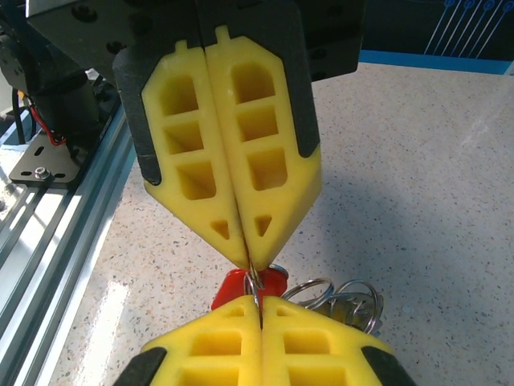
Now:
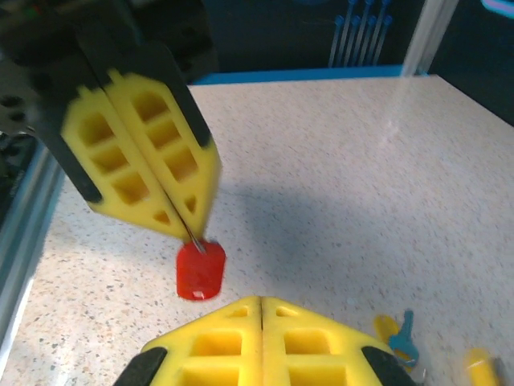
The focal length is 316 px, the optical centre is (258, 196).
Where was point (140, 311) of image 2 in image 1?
[201, 272]
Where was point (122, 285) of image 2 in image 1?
[187, 243]
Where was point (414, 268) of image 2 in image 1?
[481, 290]
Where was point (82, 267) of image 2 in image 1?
[153, 218]
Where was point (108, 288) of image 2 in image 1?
[174, 243]
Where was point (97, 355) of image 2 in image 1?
[159, 302]
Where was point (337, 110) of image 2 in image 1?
[425, 104]
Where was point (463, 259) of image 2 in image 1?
out of view
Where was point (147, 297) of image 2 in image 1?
[208, 259]
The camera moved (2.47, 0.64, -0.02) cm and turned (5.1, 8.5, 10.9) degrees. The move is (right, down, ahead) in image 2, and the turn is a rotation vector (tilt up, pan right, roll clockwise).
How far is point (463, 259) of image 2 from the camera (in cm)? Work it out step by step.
Match in image 1: out of view, so can't triangulate
Depth ≈ 32.7 cm
